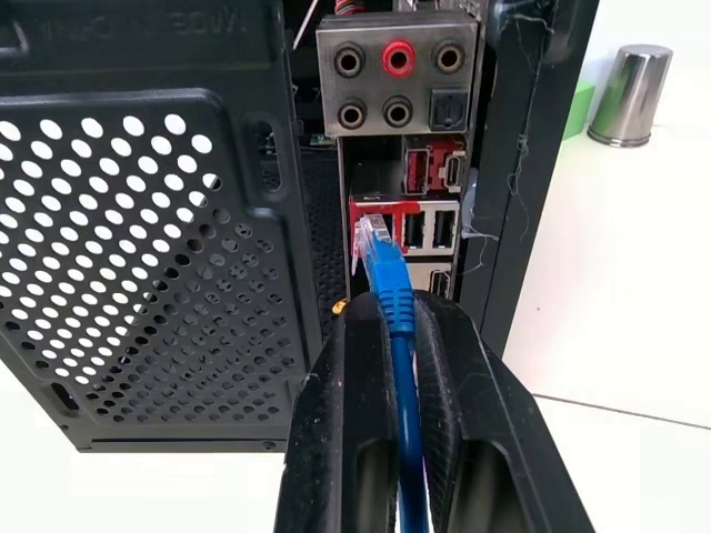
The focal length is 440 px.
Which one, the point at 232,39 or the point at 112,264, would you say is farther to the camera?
the point at 112,264

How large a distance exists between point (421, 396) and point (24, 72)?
0.382 ft

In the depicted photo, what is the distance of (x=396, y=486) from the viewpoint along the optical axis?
61mm

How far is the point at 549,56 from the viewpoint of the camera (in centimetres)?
9.9

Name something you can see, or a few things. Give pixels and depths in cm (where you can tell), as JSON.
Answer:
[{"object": "red-framed port", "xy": [383, 208], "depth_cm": 13.0}, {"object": "blue ethernet cable", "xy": [397, 305]}]

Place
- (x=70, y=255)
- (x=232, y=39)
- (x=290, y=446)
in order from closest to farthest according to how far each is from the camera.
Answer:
(x=290, y=446), (x=232, y=39), (x=70, y=255)

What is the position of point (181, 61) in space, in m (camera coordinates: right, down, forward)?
(-0.040, -0.049, 0.102)

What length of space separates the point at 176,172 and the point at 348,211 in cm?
5.0

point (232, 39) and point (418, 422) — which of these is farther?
point (232, 39)

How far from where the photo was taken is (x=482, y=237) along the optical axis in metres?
0.133

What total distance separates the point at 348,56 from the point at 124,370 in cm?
14.4

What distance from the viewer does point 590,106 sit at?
486 mm

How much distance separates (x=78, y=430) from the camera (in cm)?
19.8

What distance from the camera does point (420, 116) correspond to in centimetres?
11.4

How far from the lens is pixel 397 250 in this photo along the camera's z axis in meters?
0.115

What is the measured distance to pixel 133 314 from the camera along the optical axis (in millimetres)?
154

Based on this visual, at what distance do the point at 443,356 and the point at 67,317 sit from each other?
14.4 centimetres

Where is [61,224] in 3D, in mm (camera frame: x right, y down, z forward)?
(-87, -13, 130)
